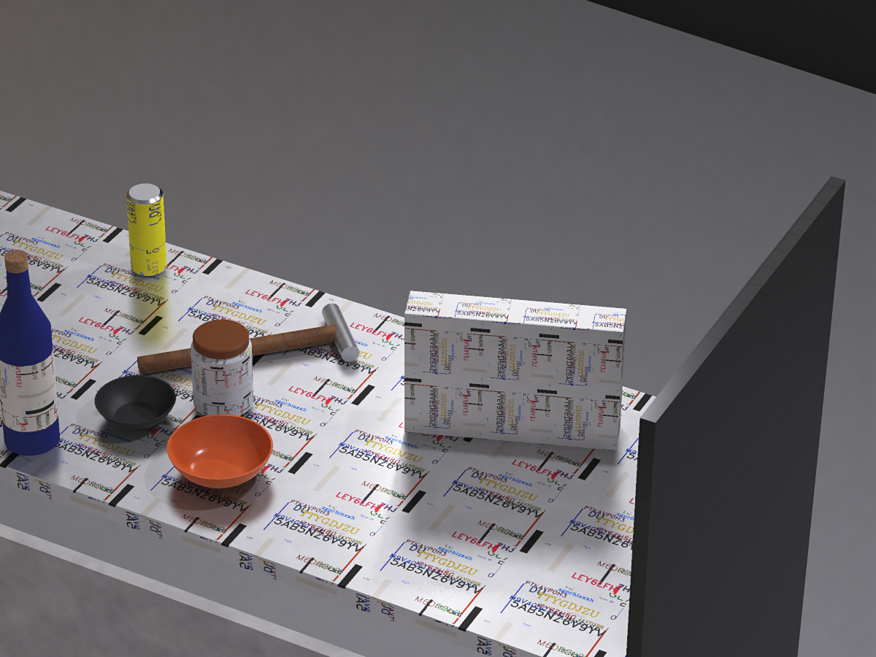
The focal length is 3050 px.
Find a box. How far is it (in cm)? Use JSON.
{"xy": [514, 370], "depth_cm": 409.5}
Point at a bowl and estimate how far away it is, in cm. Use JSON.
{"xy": [135, 401], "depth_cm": 422.6}
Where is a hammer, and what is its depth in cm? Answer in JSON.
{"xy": [271, 343], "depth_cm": 431.3}
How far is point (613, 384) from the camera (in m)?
4.087
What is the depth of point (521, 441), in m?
4.163
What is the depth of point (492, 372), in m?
4.103
